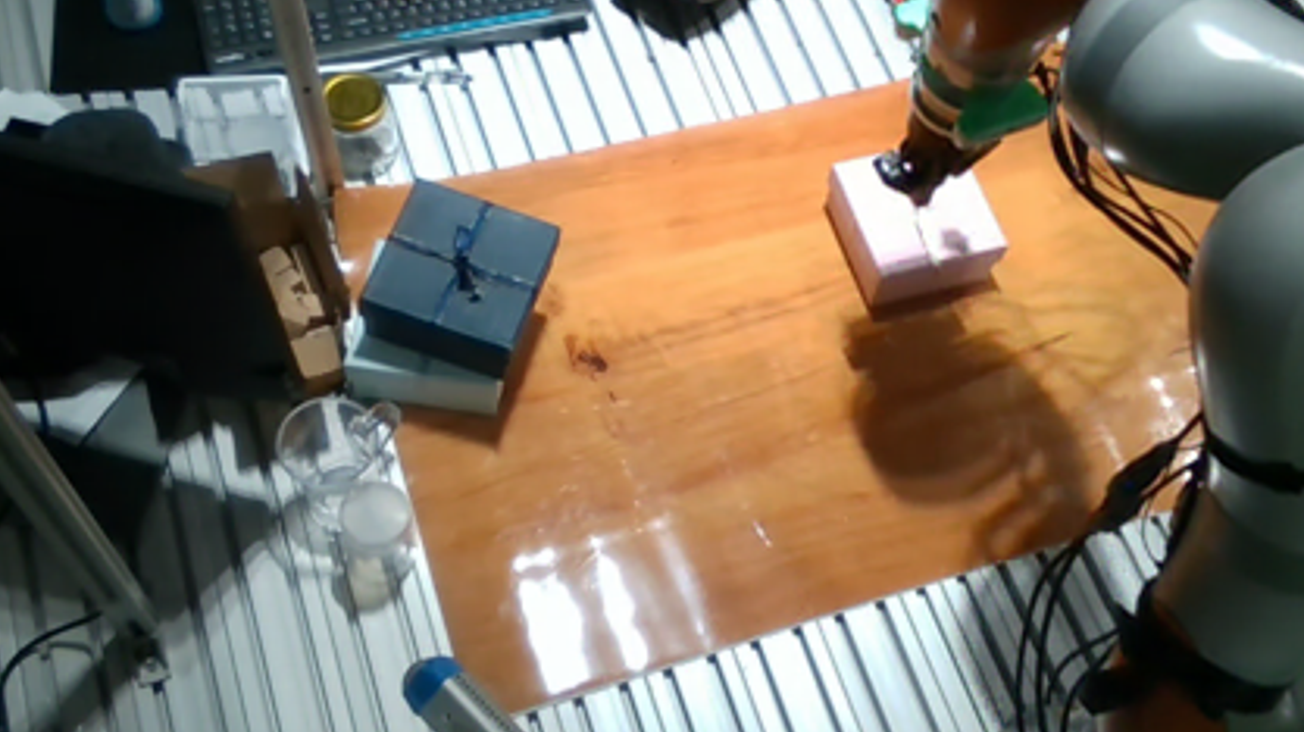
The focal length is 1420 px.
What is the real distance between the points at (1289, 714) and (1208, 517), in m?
0.146
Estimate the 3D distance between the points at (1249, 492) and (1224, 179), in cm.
19.5
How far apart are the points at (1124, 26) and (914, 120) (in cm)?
38.2
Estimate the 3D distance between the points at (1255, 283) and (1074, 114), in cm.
24.2
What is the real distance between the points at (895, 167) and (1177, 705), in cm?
57.8
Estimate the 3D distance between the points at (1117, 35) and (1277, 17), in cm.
9.4
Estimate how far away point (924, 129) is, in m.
1.257
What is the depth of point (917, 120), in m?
1.261
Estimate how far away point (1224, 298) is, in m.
0.769
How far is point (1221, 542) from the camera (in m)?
0.905
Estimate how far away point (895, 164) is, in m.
1.309
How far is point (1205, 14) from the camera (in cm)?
87.0
